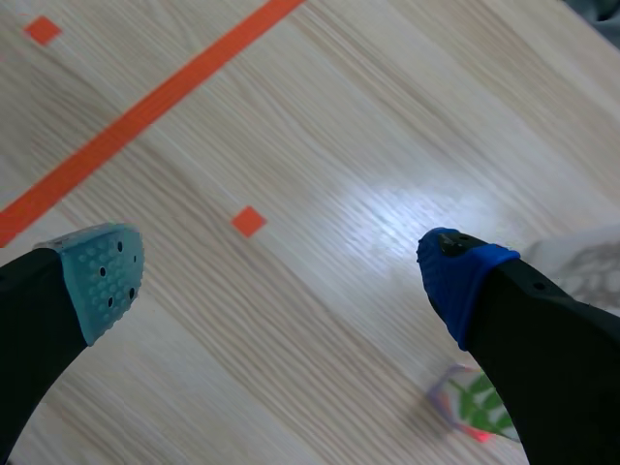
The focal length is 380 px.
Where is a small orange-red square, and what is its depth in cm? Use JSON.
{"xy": [248, 222], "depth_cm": 28.5}
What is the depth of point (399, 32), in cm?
34.3
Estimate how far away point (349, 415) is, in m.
0.27
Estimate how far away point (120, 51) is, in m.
0.29
